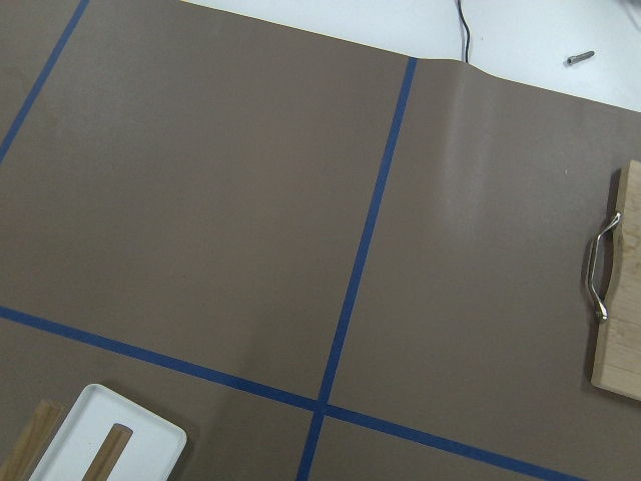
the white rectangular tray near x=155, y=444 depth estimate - 41.6 centimeters
